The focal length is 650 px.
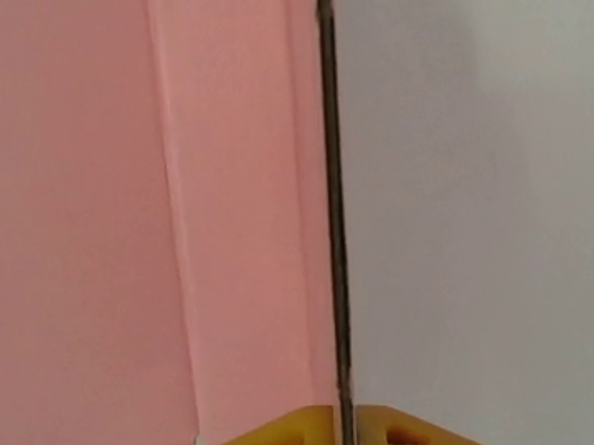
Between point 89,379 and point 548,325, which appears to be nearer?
point 89,379

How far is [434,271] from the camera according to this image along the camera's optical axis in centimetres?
21.6

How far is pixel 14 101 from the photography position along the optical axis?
166 mm

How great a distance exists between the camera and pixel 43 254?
0.17m

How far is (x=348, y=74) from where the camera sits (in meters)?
0.20

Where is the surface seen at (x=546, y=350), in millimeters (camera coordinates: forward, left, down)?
(237, -94, 48)

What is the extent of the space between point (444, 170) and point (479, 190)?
16 mm

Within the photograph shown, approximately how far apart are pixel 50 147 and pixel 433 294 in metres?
0.13

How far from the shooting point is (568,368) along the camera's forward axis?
0.24 m

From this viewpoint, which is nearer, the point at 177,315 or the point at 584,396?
the point at 177,315

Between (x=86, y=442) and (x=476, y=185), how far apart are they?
0.14 metres

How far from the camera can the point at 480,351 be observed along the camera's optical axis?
22.7 cm

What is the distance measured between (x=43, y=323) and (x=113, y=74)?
6.9 centimetres

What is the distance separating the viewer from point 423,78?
203 mm

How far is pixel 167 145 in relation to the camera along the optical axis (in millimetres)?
177

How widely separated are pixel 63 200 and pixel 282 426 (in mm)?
111

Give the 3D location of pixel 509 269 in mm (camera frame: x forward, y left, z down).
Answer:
(225, -76, 17)

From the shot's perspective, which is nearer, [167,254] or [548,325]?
[167,254]

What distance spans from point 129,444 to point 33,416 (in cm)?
2.7

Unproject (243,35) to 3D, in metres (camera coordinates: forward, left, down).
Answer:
(0.174, 0.014, -0.051)

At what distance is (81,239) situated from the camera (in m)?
0.18
